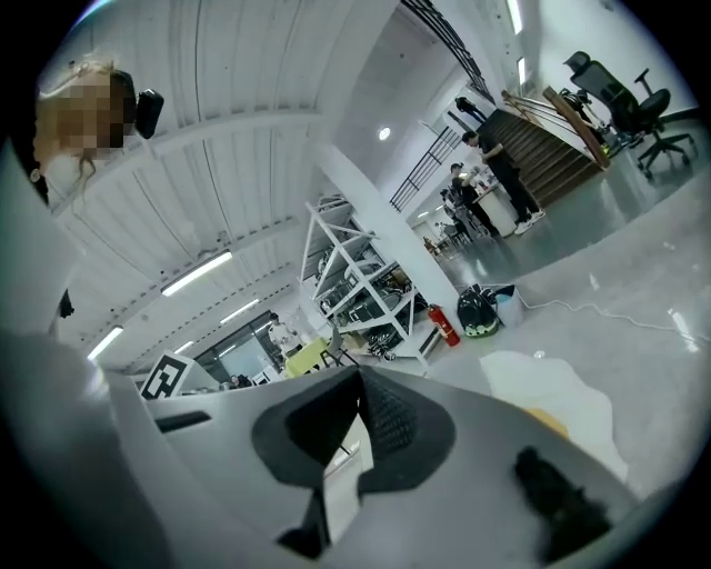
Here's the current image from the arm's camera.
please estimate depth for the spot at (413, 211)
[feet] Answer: About 25.9 feet
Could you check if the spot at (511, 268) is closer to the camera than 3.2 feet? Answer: No
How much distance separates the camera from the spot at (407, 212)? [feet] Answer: About 26.8 feet
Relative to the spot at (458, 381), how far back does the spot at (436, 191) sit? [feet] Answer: About 20.0 feet
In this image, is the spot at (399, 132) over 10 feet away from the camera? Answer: Yes
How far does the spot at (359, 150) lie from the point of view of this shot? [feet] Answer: About 18.9 feet
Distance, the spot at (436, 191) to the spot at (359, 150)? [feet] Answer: About 12.5 feet
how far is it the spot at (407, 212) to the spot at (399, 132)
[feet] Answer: About 12.6 feet
